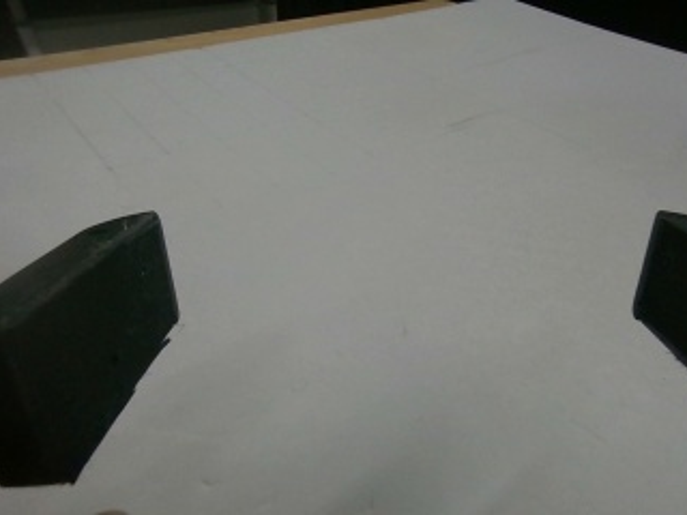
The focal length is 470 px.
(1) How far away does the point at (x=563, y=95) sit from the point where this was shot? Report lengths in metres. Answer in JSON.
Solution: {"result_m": 0.345}
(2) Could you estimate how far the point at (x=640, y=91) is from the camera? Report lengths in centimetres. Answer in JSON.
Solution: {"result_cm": 36.0}
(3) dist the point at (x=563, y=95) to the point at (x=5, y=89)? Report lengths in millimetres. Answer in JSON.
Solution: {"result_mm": 389}
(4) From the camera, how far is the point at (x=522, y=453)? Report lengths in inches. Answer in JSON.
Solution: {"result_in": 5.3}
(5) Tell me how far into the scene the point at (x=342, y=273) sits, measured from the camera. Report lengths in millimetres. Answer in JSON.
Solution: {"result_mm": 193}
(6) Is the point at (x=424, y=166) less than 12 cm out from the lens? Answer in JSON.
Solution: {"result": false}
